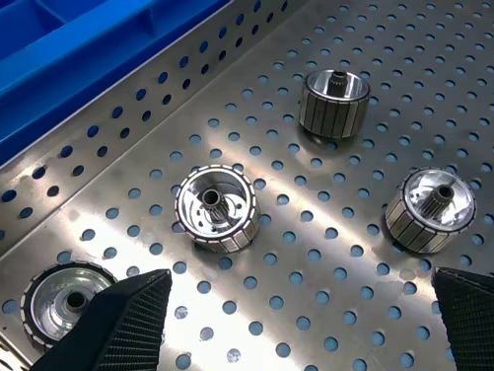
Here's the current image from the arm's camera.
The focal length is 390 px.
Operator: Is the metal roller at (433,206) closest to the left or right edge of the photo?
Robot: right
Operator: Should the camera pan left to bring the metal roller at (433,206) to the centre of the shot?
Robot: no
